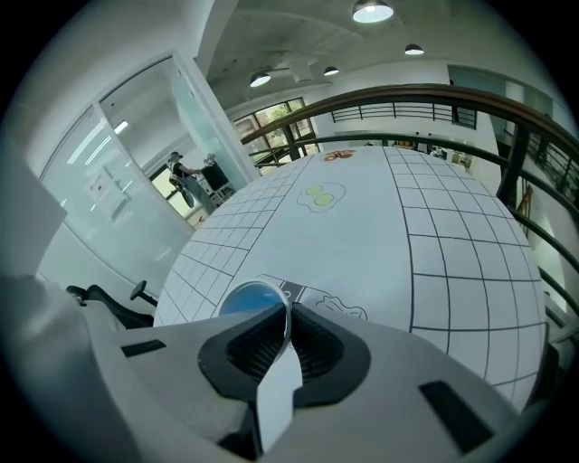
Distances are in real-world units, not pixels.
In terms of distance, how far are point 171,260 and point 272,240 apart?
5.653 ft

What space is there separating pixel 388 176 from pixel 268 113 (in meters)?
5.377

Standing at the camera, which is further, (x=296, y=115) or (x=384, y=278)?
(x=296, y=115)

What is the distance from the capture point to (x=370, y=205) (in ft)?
0.779

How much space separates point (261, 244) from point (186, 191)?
325.1cm

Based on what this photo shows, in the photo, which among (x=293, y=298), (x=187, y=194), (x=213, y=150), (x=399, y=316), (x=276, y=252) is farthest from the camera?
(x=187, y=194)

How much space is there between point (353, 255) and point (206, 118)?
71.44 inches

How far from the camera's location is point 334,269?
0.191m

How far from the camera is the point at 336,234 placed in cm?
23.0

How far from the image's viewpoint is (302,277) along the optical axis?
0.203 meters

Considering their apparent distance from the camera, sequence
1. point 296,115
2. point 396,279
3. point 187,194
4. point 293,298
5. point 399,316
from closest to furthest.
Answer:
point 399,316
point 396,279
point 293,298
point 296,115
point 187,194

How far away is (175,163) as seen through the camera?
2.071 meters

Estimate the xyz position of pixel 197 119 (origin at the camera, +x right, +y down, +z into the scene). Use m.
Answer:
(-1.148, -1.412, 1.194)

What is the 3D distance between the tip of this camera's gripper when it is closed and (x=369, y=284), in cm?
12.1

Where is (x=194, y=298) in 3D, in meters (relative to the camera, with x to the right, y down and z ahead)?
(-0.228, 0.156, 0.264)

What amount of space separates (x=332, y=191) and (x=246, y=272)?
10.54 inches

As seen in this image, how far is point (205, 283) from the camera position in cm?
28.3

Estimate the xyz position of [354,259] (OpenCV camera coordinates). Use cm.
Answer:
(9.4, 3.8, 18.8)

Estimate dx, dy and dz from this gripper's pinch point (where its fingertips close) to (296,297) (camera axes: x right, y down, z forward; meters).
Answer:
(0.016, 0.040, 0.080)

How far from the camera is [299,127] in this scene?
14.904 feet

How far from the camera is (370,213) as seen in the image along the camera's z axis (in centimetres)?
22.6

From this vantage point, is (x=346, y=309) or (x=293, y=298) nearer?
(x=346, y=309)

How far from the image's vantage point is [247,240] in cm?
32.4

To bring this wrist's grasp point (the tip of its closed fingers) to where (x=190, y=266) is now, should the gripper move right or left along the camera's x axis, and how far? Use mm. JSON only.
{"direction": "left", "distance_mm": 304}

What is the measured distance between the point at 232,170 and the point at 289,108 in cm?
447.9

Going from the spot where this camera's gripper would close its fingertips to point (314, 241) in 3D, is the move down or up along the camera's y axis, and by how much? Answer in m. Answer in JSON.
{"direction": "up", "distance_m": 0.038}

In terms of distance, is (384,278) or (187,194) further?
(187,194)
